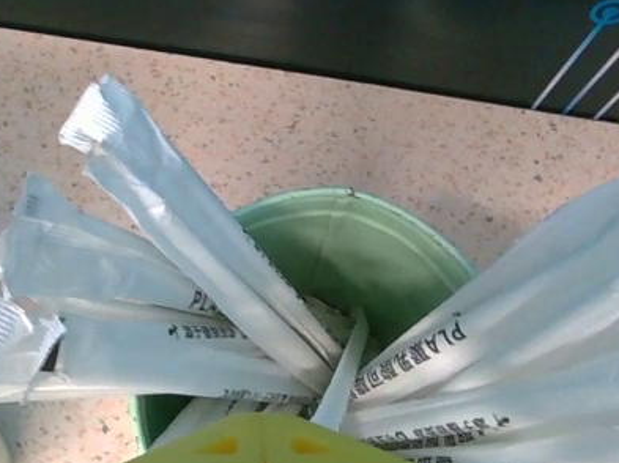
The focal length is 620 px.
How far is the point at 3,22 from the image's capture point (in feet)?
1.200

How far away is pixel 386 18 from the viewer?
12.66 inches

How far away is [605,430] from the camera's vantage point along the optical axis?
0.126 m

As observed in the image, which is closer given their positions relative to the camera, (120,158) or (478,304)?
(120,158)

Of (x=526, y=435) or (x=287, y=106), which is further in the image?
(x=287, y=106)

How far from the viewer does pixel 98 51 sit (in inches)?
14.32

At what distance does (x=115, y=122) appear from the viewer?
123 mm

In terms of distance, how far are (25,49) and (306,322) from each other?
0.289 m

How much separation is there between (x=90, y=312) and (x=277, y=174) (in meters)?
0.231

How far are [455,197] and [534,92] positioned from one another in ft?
0.256

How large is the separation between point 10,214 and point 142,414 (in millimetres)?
218

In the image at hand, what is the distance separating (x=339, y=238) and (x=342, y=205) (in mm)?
16

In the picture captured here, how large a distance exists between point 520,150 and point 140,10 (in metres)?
0.232

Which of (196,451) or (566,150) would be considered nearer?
(196,451)

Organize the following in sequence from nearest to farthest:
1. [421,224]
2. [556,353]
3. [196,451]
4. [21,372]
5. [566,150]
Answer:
[196,451]
[21,372]
[556,353]
[421,224]
[566,150]

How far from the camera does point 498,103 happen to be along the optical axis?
1.245 ft

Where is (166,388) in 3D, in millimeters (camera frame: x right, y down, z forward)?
(-32, 35, 137)

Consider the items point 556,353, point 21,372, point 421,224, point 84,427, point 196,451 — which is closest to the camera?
point 196,451

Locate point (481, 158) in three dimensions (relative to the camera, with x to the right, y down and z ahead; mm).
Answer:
(98, -42, 362)

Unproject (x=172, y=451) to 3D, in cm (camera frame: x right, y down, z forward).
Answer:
(-1.7, 2.7, 7.6)

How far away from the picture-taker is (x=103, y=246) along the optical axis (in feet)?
0.413

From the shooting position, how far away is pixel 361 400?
181mm

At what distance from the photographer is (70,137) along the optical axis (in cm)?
12.2
